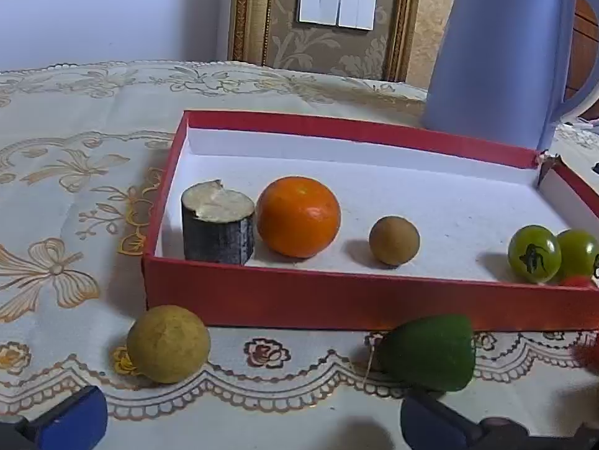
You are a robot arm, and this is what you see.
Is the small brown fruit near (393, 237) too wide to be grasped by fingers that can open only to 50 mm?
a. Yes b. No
b.
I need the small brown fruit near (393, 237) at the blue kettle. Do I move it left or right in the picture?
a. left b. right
b.
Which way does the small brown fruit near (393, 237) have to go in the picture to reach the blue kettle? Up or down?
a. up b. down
a.
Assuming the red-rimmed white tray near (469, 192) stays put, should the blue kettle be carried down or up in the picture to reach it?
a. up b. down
b.
